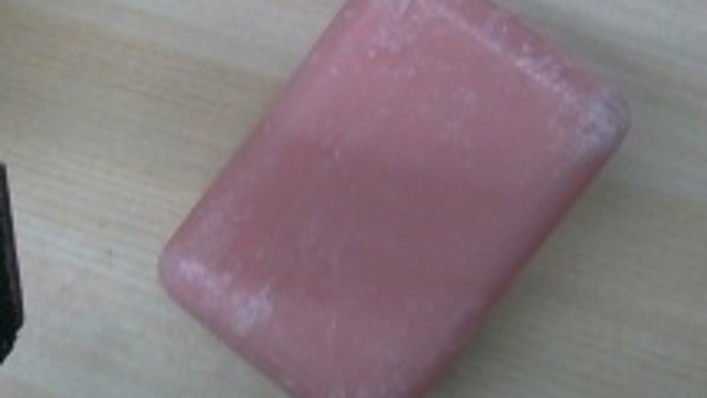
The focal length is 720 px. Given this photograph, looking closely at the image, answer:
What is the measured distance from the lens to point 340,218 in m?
0.122

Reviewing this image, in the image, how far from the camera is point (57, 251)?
15.7 centimetres

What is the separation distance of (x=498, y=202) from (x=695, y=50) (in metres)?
0.060

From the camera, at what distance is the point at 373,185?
121mm

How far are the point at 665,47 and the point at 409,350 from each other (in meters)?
0.081

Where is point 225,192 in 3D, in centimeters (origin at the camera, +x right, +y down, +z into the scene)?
(-2.3, -0.1, 12.4)

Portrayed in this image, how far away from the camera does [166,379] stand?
157mm

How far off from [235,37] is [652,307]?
102 mm

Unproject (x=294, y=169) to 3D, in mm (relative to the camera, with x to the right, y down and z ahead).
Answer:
(-10, -5, 122)

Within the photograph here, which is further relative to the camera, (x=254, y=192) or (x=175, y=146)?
(x=175, y=146)

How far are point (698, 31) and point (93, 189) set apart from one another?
131 mm

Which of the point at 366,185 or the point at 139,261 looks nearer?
the point at 366,185

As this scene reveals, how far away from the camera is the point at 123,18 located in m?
0.154

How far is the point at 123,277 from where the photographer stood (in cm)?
15.6

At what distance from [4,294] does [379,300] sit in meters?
0.060

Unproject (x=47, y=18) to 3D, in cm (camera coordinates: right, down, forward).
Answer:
(-7.0, -4.1, 15.5)

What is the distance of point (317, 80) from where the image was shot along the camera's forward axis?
0.122m

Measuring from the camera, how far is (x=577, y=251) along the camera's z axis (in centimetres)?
15.0

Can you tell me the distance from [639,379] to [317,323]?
0.070m

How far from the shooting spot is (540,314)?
0.151 m

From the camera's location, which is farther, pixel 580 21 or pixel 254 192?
pixel 580 21
